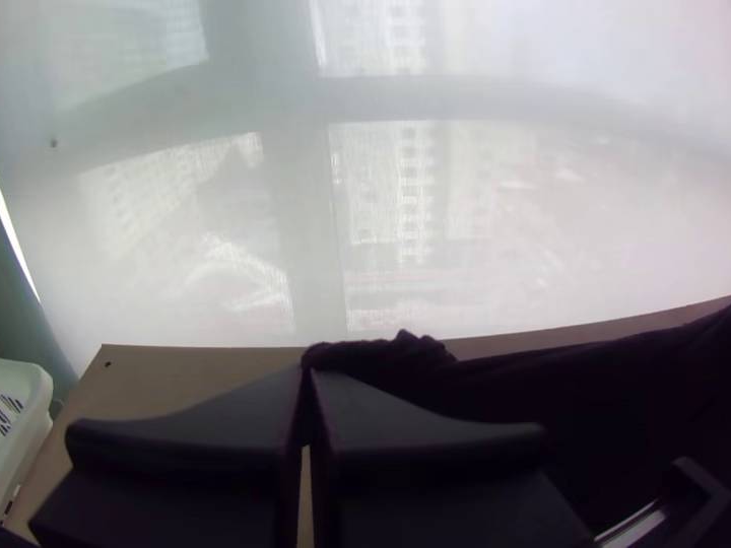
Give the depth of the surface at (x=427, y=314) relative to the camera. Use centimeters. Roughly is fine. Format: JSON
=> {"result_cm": 54}
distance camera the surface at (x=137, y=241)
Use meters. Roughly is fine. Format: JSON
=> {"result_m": 0.43}
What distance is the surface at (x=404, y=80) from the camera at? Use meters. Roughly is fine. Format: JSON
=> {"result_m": 0.36}
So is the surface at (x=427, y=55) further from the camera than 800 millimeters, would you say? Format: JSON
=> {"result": false}
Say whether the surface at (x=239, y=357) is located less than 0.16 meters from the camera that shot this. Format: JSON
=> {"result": false}
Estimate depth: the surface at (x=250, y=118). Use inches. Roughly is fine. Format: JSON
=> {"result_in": 14}
